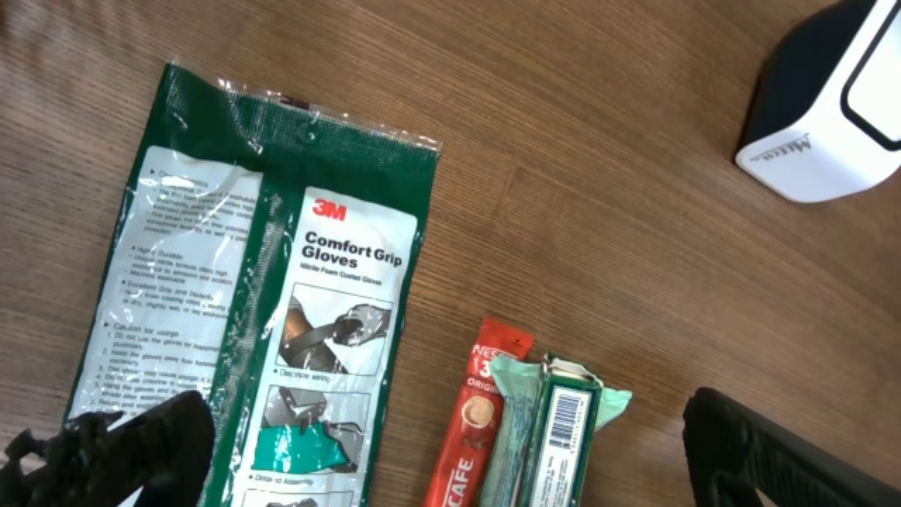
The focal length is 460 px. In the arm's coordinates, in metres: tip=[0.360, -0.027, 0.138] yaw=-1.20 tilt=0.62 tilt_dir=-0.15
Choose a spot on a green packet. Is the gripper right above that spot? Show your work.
Green packet: pixel (271, 227)
Going straight down, the gripper lands at: (354, 342)
Gap right in the image ~ -0.040 m
Gap up in the image ~ 0.054 m
Image right, in the arm's axes = (cos(yaw), sin(yaw)) = (cos(-1.20), sin(-1.20)) = (0.362, -0.932)
Image up, in the arm's axes = (-sin(yaw), cos(yaw)) = (0.932, 0.362)
Move = gap right * image right + gap up * image up = -0.040 * (0.362, -0.932) + 0.054 * (0.932, 0.362) = (0.036, 0.057) m
Target = tip + move = (0.360, -0.027) + (0.036, 0.057) = (0.396, 0.030) m
Length of the move = sqrt(0.036**2 + 0.057**2) = 0.067 m
Lined up (within 0.02 m)? 0.067 >= 0.02, so no
